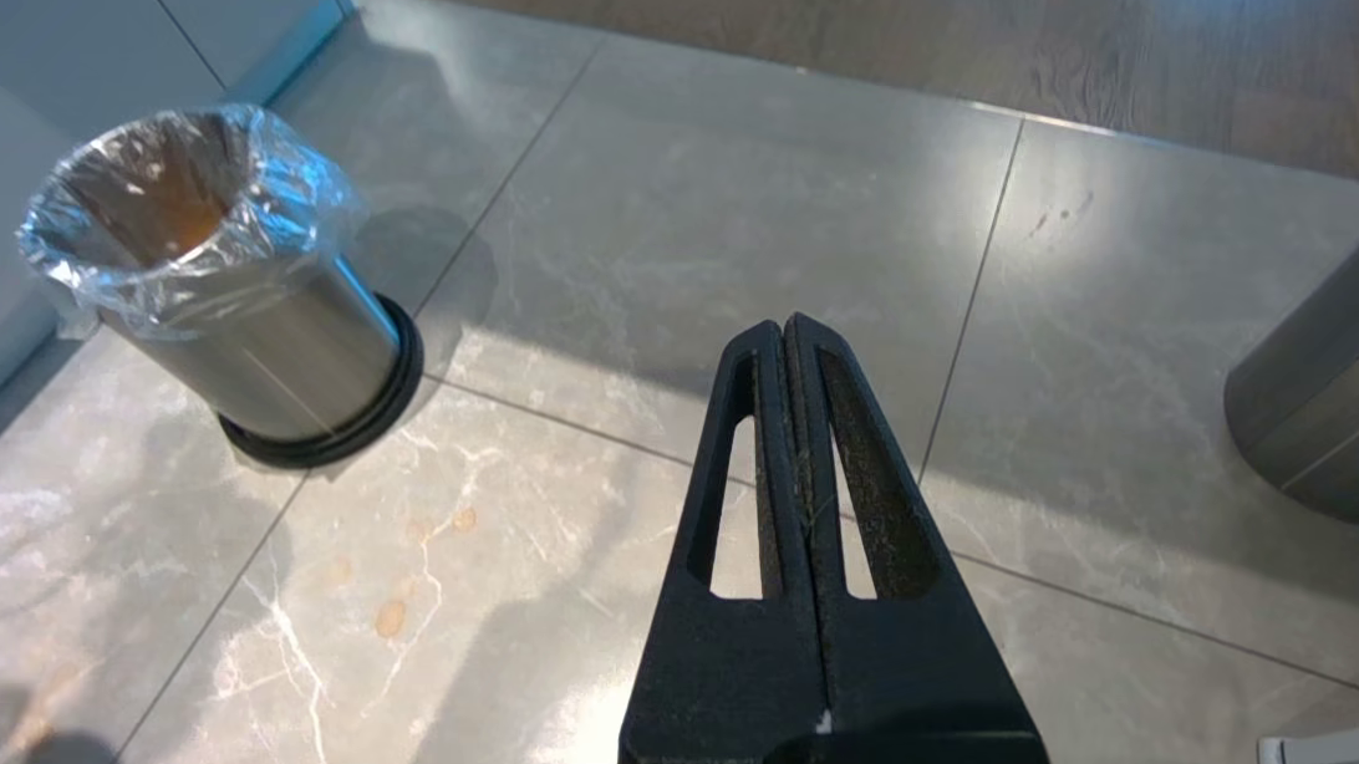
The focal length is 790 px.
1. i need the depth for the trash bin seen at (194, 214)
I'd estimate 28.9 inches.
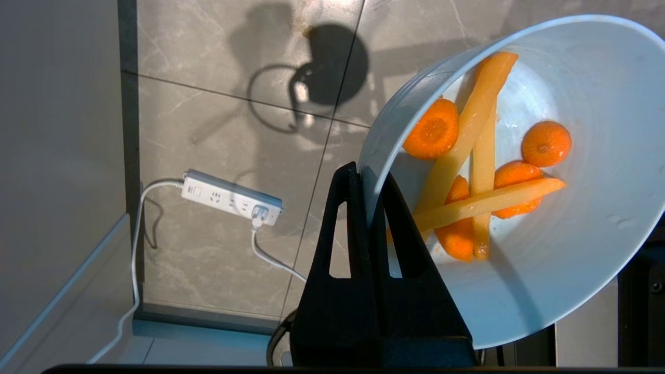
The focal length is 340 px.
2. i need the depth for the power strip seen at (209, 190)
I'd estimate 28.3 inches.
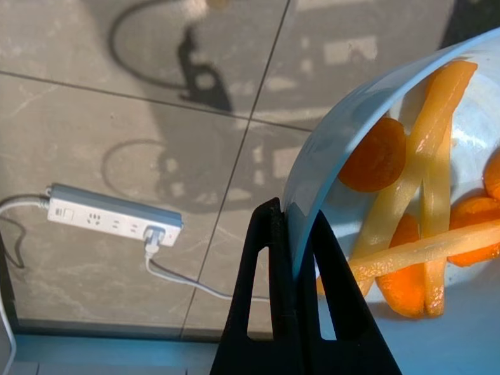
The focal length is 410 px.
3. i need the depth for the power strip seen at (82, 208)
I'd estimate 25.7 inches.
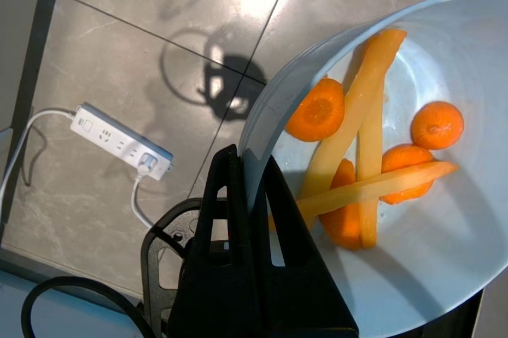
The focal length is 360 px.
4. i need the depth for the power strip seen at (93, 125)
I'd estimate 27.9 inches.
